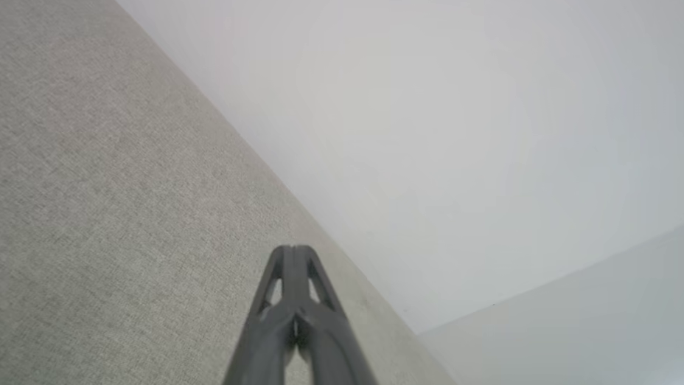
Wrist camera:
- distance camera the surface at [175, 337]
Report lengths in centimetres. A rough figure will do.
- 19 cm
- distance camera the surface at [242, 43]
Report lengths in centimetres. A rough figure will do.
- 52 cm
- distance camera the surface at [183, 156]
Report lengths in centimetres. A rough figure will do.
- 27 cm
